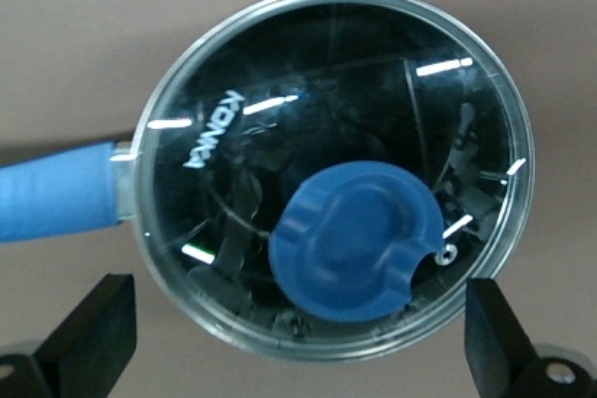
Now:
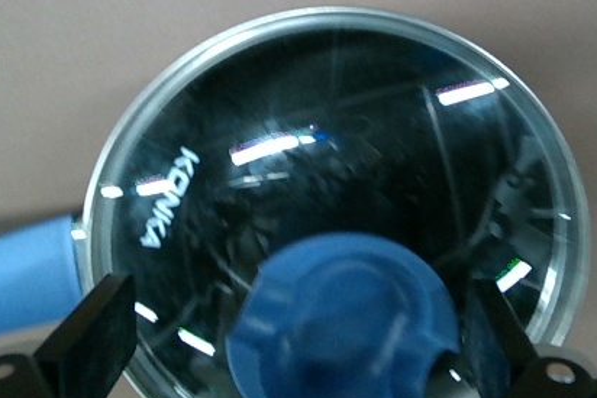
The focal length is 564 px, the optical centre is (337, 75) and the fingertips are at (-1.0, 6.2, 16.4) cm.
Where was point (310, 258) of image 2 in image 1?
[337, 177]
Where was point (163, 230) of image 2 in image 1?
[206, 154]
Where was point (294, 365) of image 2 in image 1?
[317, 259]
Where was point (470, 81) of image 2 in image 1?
[452, 56]
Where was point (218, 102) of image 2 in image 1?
[262, 54]
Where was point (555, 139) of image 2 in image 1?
[518, 107]
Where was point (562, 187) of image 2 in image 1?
[519, 146]
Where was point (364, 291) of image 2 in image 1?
[373, 205]
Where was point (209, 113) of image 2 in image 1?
[252, 62]
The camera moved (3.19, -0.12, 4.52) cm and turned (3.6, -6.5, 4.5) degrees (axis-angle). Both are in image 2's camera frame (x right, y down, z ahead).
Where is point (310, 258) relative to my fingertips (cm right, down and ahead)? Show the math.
Match in image 1: (337, 177)
Lens distortion: small
Without the rotation = (337, 177) rotated by (-3.6, 6.5, -4.5) degrees = (411, 212)
Parallax in x = 411 - 310 = 101 px
Pixels from centre = 411 - 337 = 74 px
Depth = (focal length * move right - pixels from centre * move ahead) / parallax = (564 * 3.19 - 74 * 4.52) / 101 = (1799.16 - 334.48) / 101 = 1464.68 / 101 = 14.5 cm
Right of the camera = (x - centre x) * depth / focal length = (310 - 337) * 14.5 / 564 = -0.7 cm
Down from the camera = (y - centre y) * depth / focal length = (258 - 75) * 14.5 / 564 = 4.7 cm
From the fingertips = (right, down, depth) - fingertips = (-0.7, 4.7, 14.5) - (-1.0, 6.2, 16.4) = (0.3, -1.5, -1.9) cm
Would the fingertips close on that exact spot? maybe
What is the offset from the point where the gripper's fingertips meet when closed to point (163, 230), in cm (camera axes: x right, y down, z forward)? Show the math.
Match in image 1: (206, 154)
Lens distortion: small
Without the rotation = (206, 154) rotated by (-3.6, 6.5, -4.5) degrees = (279, 196)
Parallax in x = 279 - 163 = 116 px
Pixels from centre = 279 - 337 = -58 px
Depth = (focal length * move right - pixels from centre * move ahead) / parallax = (564 * 3.19 - (-58) * 4.52) / 116 = (1799.16 - (-262.16)) / 116 = 2061.32 / 116 = 17.8 cm
Right of the camera = (x - centre x) * depth / focal length = (163 - 337) * 17.8 / 564 = -5.5 cm
Down from the camera = (y - centre y) * depth / focal length = (230 - 75) * 17.8 / 564 = 4.9 cm
From the fingertips = (right, down, depth) - fingertips = (-5.5, 4.9, 17.8) - (-1.0, 6.2, 16.4) = (-4.5, -1.3, 1.4) cm
Would the fingertips close on that exact spot? maybe
